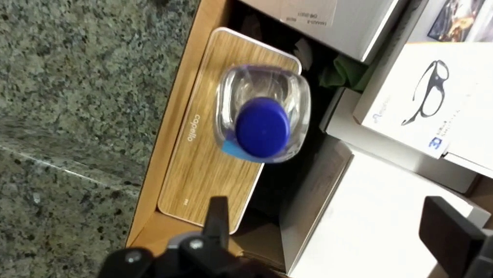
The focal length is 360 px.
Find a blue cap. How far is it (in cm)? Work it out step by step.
Location: (261, 128)
Endpoints: (262, 97), (262, 157)
Size in pixels = 157 - 97 = 60 px
True size ~ 3.1 cm
Depth = focal length * true size / size in pixels = 360 * 3.1 / 60 = 18.6 cm
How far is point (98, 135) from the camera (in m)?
0.536
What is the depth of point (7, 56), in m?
0.500
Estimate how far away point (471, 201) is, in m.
0.376
